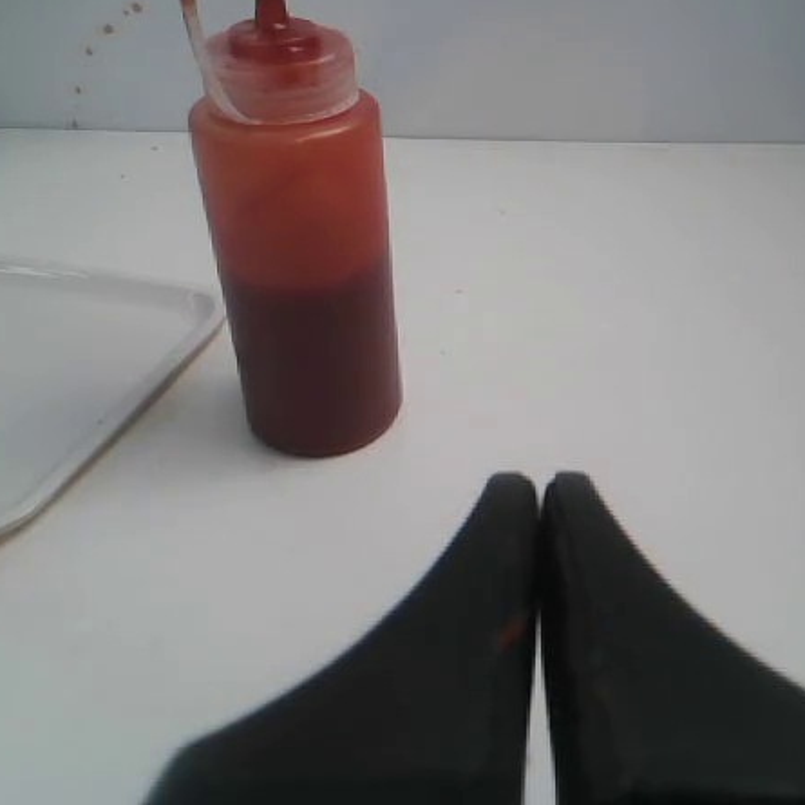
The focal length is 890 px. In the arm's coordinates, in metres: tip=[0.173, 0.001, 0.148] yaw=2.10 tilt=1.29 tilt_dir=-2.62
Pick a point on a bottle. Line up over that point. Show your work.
Bottle: pixel (299, 236)
Spot straight below the gripper: below the image
Offset right in the image ≈ -0.078 m
Offset up in the image ≈ 0.205 m
Image right, in the arm's axes = (cos(yaw), sin(yaw)) = (cos(2.10), sin(2.10)) = (-0.505, 0.863)
Image up, in the arm's axes = (-sin(yaw), cos(yaw)) = (-0.863, -0.505)
Move = offset right × image right + offset up × image up = -0.078 × (-0.505, 0.863) + 0.205 × (-0.863, -0.505) = (-0.138, -0.171) m
New position = tip + move = (0.173, 0.001) + (-0.138, -0.171) = (0.035, -0.170) m
Distance to move = √((-0.138)² + (-0.171)²) = 0.220 m
Already lined up (within 0.02 m)? 0.220 ≥ 0.02, so no
